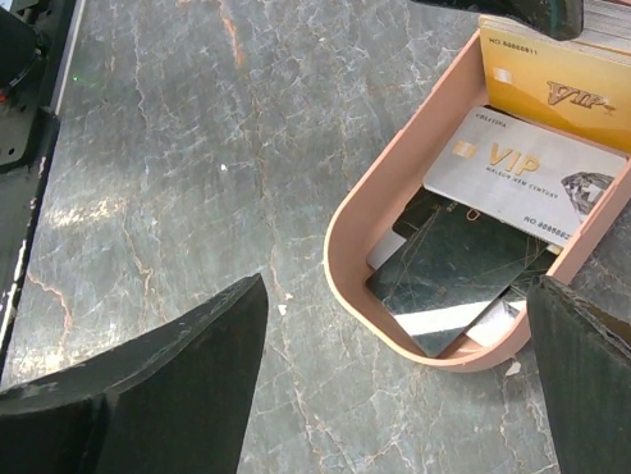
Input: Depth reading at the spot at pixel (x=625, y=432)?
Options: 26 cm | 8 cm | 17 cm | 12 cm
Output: 8 cm
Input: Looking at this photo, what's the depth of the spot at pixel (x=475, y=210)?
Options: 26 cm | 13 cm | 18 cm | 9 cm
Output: 26 cm
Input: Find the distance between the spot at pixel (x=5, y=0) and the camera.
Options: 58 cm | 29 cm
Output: 58 cm
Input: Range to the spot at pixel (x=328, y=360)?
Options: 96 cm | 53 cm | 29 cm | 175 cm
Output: 29 cm
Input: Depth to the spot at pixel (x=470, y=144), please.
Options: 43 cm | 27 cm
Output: 27 cm
